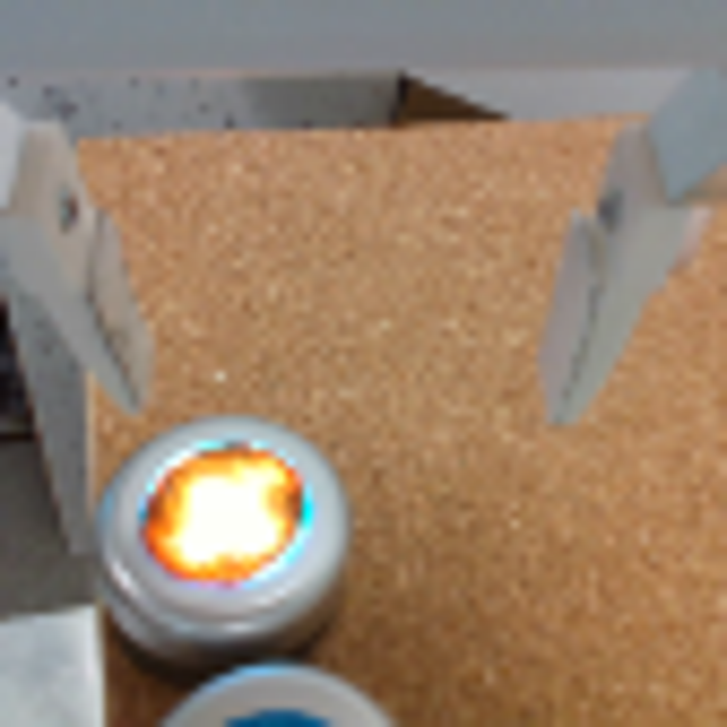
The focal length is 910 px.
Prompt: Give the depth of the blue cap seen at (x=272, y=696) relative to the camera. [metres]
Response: 0.205

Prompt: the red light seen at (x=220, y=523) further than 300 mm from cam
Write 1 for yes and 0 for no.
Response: 0

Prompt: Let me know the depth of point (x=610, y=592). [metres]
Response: 0.272

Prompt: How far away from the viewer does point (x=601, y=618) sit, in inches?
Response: 10.5

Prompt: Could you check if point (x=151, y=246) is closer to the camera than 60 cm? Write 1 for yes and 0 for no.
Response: 1

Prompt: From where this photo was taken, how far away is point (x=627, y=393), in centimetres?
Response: 32.3

